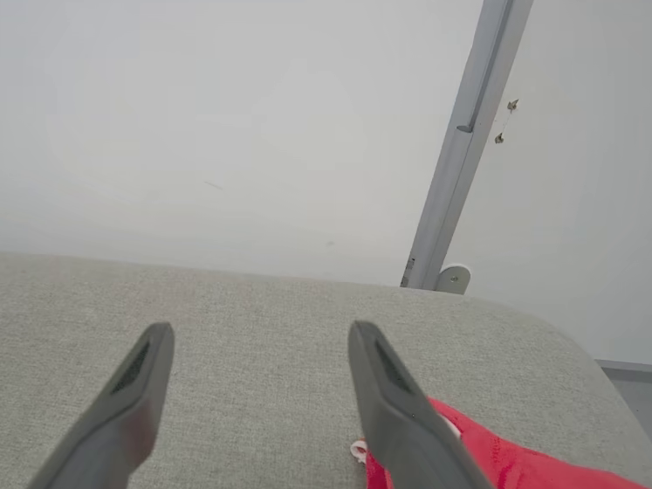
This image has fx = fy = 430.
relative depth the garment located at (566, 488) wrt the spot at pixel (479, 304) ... -223mm
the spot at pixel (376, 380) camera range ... 89mm
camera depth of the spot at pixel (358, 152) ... 516mm
